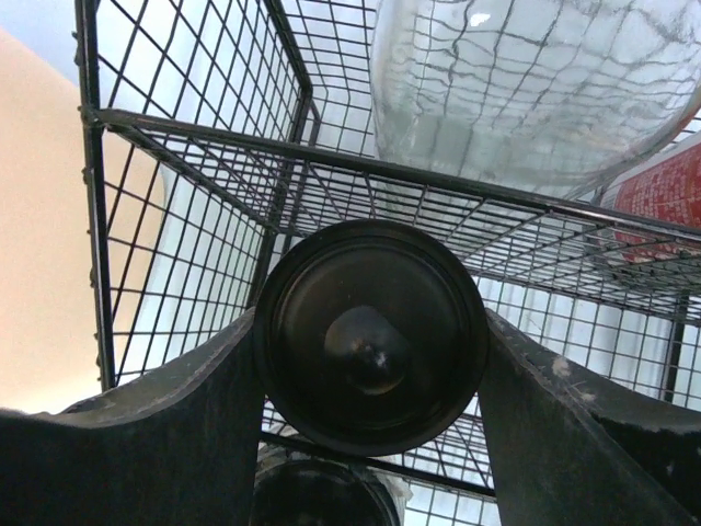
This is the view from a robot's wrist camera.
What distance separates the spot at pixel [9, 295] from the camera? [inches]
Approximately 7.2 in
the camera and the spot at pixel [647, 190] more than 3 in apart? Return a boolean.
True
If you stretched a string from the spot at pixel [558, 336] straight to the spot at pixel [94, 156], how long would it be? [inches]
Approximately 9.9 in
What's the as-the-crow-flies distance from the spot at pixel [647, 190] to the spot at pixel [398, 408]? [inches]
Approximately 5.3 in
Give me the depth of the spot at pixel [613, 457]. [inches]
Approximately 2.3 in
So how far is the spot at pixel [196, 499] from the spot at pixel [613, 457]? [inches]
Approximately 2.7 in
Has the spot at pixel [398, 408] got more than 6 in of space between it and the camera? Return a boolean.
False
